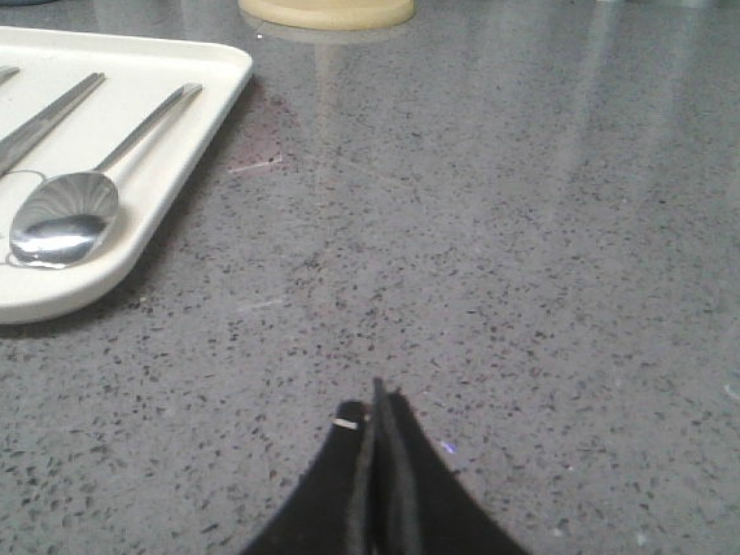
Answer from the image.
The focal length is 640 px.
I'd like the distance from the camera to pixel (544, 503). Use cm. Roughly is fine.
About 16 centimetres.
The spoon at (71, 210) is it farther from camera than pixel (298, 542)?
Yep
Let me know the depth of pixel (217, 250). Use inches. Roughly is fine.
I'd say 10 inches.
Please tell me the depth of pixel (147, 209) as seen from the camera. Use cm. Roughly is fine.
Roughly 26 centimetres from the viewpoint.
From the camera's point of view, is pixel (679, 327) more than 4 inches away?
Yep
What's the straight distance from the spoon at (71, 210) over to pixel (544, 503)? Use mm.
194 millimetres or so.
